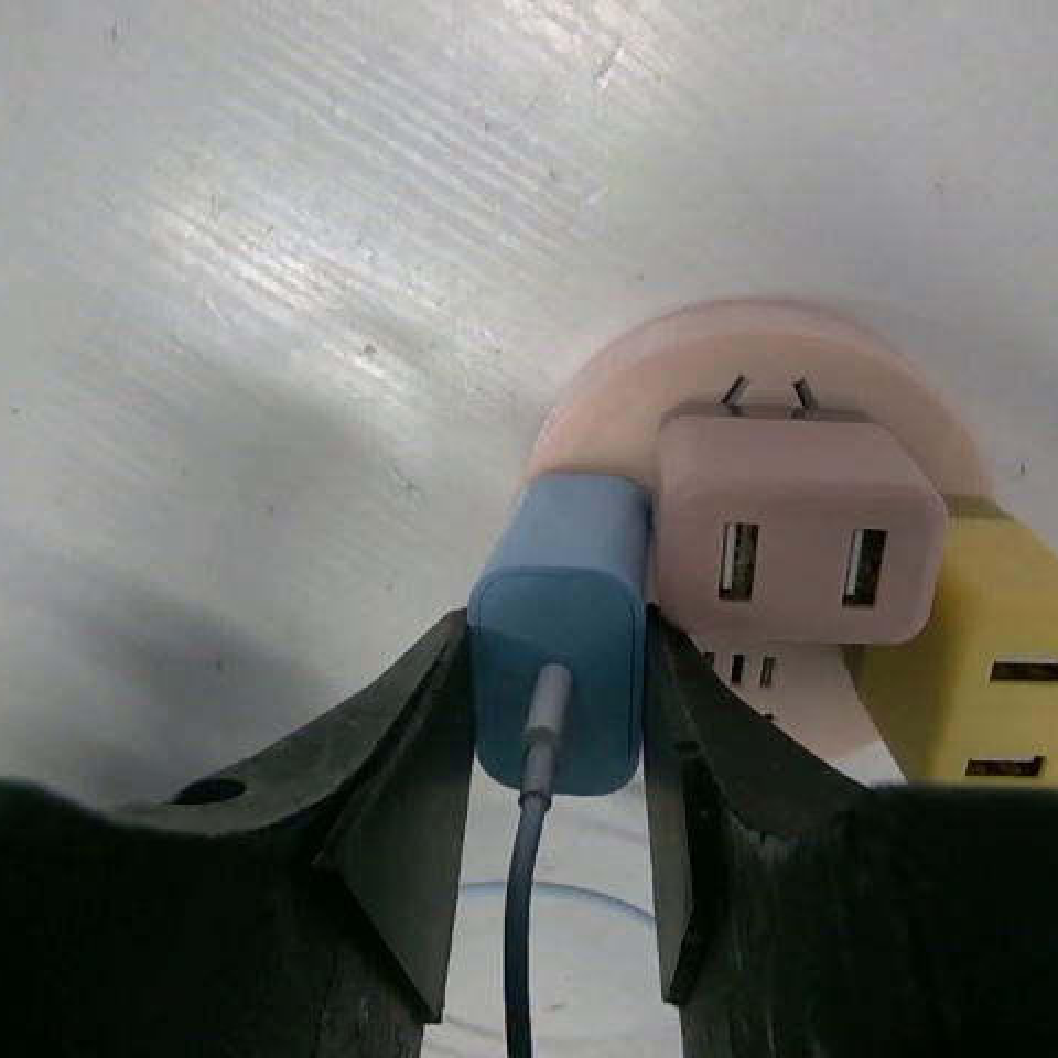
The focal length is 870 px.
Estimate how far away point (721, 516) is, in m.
0.125
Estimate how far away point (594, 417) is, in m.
0.163
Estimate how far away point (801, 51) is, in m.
0.162
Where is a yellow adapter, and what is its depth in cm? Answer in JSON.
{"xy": [992, 695], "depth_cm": 12.6}
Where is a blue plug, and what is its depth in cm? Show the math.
Location: (560, 589)
Edges: (469, 630), (643, 636)
Span in pixels = √((643 − 469)² + (636 − 630)²) = 174 px
Actual span ≈ 2.7 cm
Depth = focal length × actual span ÷ span in pixels = 870 × 2.7 ÷ 174 = 13.5 cm
